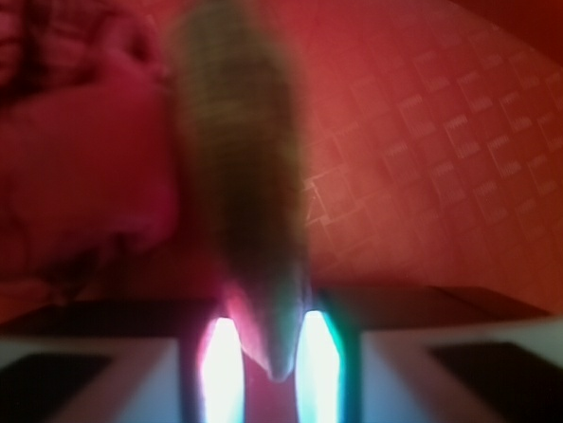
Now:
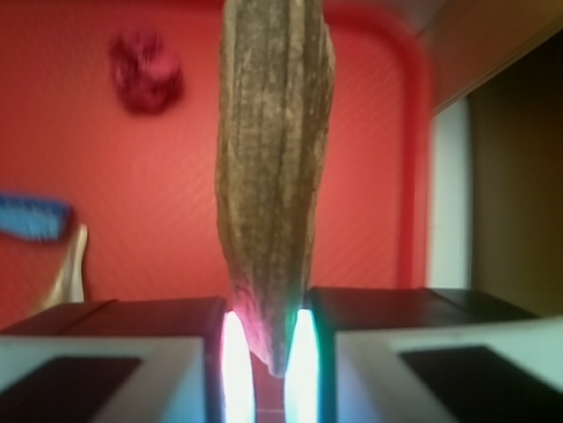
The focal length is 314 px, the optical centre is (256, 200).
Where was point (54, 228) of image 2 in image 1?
out of view
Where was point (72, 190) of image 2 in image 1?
out of view
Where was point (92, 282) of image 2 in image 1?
out of view
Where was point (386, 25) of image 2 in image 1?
out of view
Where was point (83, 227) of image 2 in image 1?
out of view
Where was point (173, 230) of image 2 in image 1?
out of view
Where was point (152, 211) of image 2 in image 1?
out of view
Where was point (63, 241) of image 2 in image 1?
out of view
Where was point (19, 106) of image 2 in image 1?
out of view
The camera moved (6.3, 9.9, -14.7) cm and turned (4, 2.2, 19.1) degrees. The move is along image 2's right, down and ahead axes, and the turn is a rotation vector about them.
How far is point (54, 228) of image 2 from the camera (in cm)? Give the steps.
Same point in image 1: out of view, so can't triangulate
Estimated depth ≈ 18.6 cm
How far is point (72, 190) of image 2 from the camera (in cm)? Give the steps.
Same point in image 1: out of view, so can't triangulate
Estimated depth ≈ 19.5 cm
